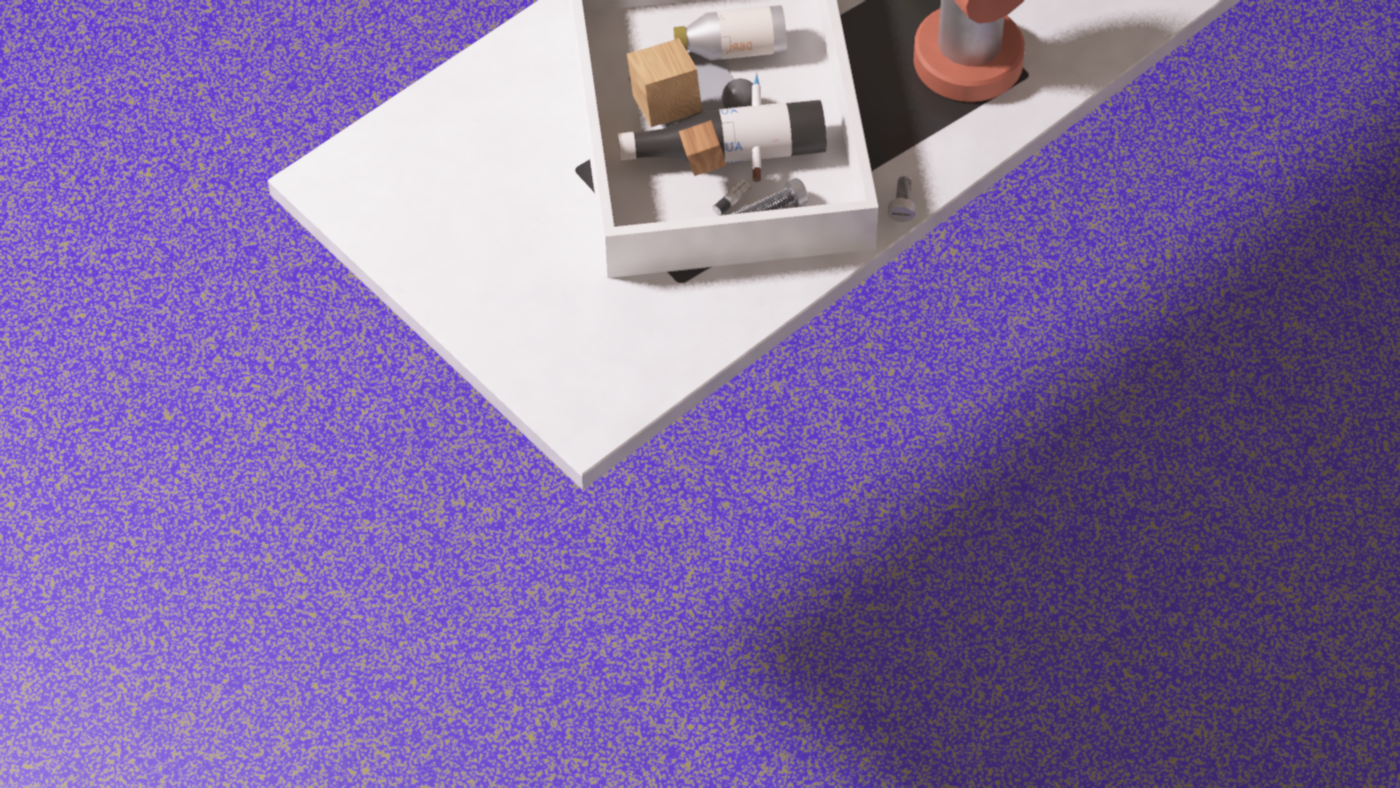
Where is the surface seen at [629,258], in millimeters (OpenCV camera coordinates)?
(-77, -149, 3594)

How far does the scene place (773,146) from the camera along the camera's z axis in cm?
366.9

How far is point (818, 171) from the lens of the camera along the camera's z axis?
3.70 m

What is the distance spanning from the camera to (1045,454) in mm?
4498

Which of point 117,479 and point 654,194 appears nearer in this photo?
point 654,194

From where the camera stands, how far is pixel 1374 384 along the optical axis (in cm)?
456.0

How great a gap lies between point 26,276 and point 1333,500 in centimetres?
186.6

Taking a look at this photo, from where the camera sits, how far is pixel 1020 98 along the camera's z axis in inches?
148.02

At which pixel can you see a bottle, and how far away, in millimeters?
[736, 33], 3749 millimeters

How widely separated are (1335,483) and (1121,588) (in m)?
0.35

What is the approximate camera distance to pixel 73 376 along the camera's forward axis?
4589 millimetres

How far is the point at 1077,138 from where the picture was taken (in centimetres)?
481.9

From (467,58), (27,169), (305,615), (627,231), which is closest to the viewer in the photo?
(627,231)

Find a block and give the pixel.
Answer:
(702, 148)

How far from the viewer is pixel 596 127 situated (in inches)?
143.46

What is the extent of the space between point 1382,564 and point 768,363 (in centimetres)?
88.5

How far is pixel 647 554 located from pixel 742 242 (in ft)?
2.98

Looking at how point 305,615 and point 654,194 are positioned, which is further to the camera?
point 305,615

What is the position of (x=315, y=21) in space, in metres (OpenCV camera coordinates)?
(-0.582, -0.564, 4.964)
